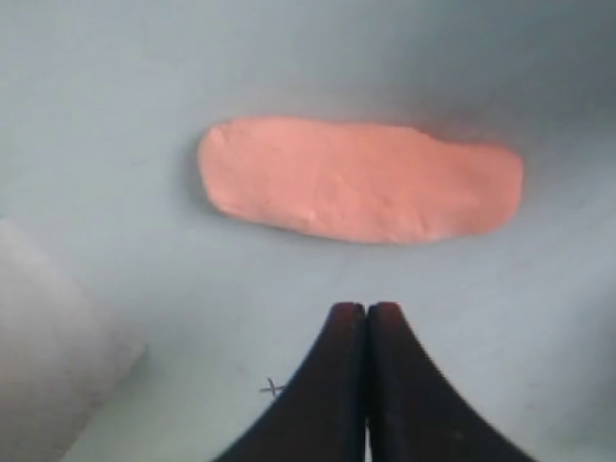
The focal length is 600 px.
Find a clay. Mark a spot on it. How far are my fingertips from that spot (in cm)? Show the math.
Where the fingertips would meet: at (368, 348), depth: about 12.0 cm
Clay: at (366, 183), depth: about 15.1 cm
Ahead = object depth - fingertip depth = 15.1 - 12.0 = 3.1 cm
Right of the fingertips: about 0.0 cm
Down from the fingertips: about -3.3 cm
Distance = sqrt(ahead^2 + right^2 + down^2) = sqrt(3.1^2 + 0.0^2 + (-3.3)^2) = 4.5 cm
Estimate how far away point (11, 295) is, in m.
0.174
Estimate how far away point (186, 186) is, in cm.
17.3
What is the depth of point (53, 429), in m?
0.159
